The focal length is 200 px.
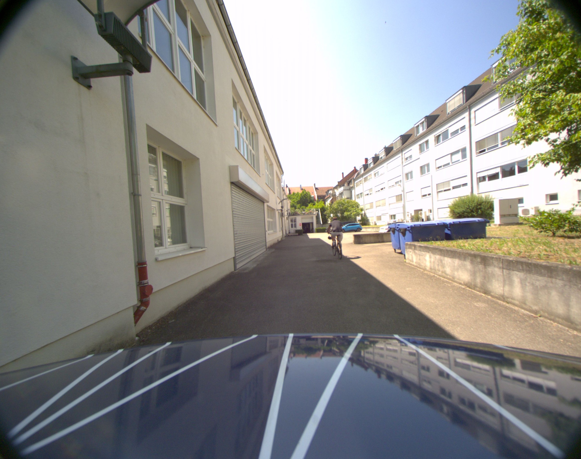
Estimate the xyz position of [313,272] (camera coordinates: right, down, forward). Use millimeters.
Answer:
(744, 1386, 6947)

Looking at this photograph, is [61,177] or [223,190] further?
[223,190]

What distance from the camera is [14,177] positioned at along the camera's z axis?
174 centimetres

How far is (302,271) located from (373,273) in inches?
92.6

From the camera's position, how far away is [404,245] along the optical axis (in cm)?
709

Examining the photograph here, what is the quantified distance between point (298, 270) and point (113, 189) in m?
5.75

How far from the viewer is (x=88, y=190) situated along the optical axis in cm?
236

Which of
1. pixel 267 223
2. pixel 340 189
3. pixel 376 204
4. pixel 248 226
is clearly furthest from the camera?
pixel 340 189

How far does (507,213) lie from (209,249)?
17214 mm

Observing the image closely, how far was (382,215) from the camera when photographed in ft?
132

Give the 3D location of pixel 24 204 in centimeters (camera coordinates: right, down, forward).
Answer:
(-235, -24, 180)

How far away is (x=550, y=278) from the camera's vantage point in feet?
8.97

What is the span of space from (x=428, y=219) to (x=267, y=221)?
23.3 metres

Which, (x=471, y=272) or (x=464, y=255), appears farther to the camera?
(x=464, y=255)

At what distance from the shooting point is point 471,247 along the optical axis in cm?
535

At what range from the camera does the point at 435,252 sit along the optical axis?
5269 mm

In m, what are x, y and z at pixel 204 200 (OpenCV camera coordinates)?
(-2.29, -0.82, 5.37)

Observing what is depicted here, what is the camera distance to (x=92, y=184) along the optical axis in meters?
2.38

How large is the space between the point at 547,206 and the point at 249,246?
2205 centimetres

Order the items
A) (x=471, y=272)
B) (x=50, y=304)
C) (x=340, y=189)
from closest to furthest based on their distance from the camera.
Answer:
(x=50, y=304) < (x=471, y=272) < (x=340, y=189)

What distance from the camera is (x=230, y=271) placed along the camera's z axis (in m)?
7.06

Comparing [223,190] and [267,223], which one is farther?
[267,223]

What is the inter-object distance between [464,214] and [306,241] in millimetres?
13106
